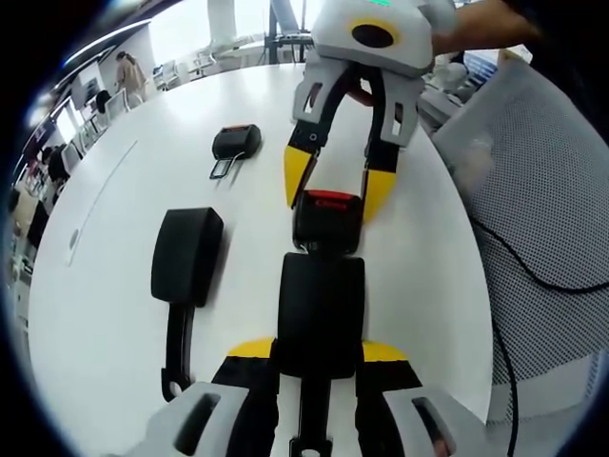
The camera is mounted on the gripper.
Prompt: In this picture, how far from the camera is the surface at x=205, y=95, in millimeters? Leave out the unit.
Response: 332

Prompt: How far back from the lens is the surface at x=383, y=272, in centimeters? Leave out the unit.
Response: 14.9

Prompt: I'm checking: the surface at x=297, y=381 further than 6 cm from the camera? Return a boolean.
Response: true

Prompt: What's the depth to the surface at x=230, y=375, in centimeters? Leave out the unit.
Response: 6.6

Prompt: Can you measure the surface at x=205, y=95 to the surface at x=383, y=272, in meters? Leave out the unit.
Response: 0.524

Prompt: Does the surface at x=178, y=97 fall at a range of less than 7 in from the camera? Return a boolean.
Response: false

